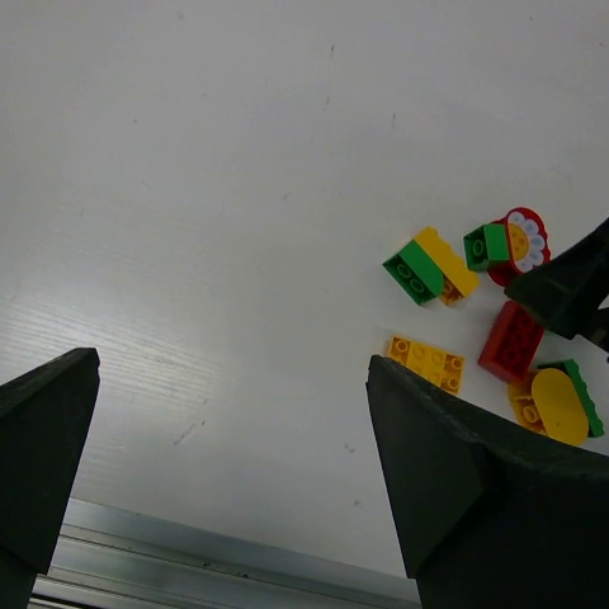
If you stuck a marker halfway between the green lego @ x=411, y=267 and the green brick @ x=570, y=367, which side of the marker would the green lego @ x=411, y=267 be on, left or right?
left
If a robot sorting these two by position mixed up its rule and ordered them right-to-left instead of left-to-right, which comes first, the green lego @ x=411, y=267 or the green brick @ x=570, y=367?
the green brick
